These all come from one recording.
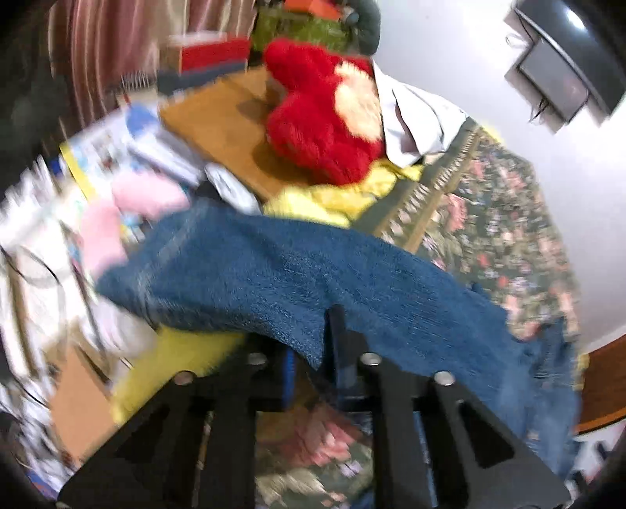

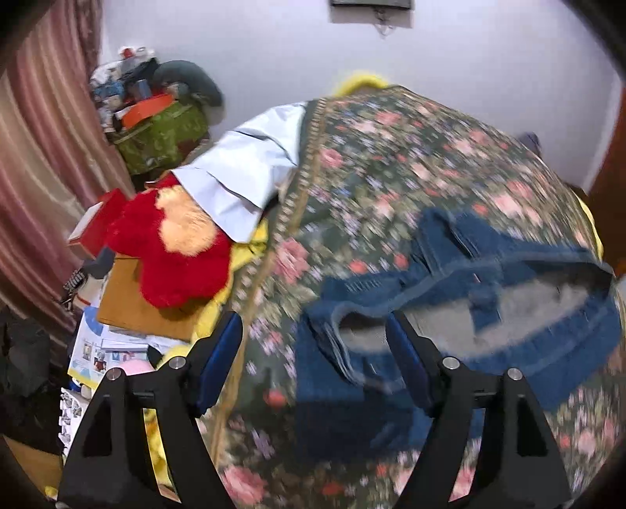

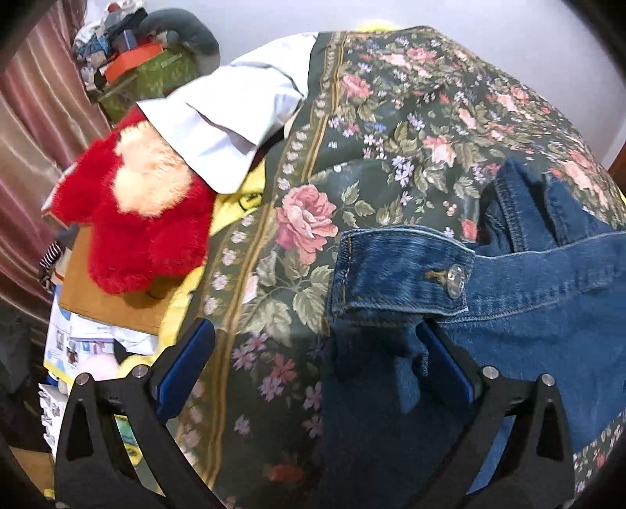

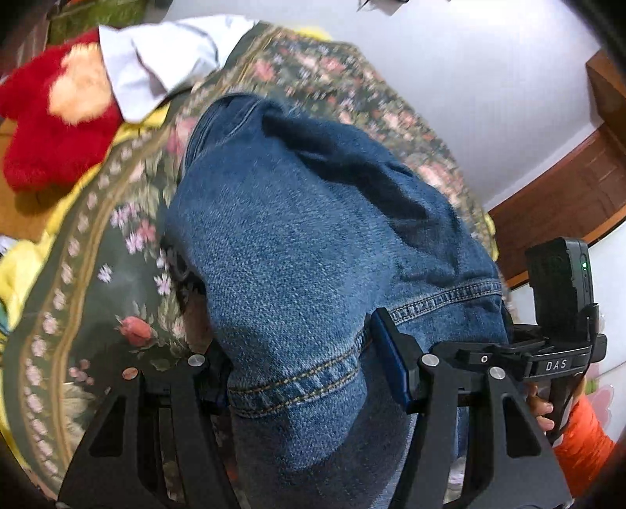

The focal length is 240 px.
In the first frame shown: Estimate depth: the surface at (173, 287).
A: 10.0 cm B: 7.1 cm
A
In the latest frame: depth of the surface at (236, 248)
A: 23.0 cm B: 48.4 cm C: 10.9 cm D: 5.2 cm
C
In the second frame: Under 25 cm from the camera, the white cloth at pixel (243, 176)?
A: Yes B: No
B
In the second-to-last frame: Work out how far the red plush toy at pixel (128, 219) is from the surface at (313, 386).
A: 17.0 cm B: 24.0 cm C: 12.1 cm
B
